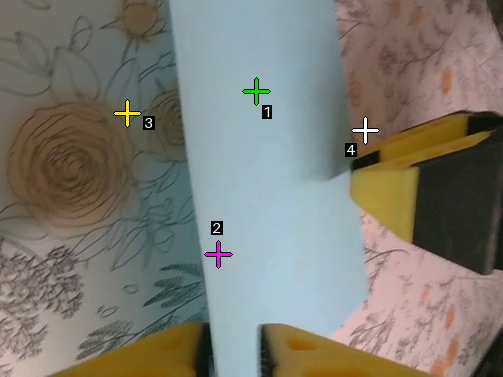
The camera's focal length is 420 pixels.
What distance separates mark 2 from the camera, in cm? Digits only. 16.6
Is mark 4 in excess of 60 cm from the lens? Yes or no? no
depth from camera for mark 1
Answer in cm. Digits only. 17.8
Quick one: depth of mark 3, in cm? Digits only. 13.6
